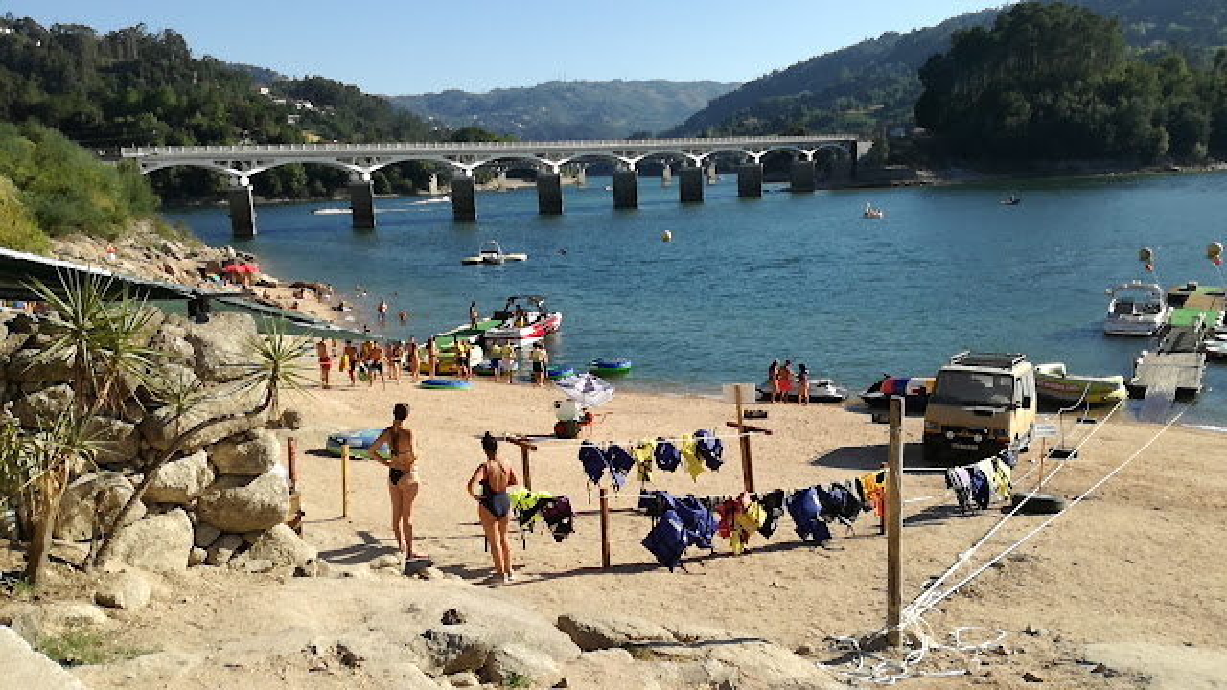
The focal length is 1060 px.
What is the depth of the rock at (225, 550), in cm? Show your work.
Edge pixels: (237, 534), (209, 565)
Actual size ~ 38.5 cm
Apparent size = sqrt((237 - 209)**2 + (565 - 534)**2) = 42 px
Depth = focal length * actual size / apparent size = 1060 * 38.5 / 42 = 971.7 cm
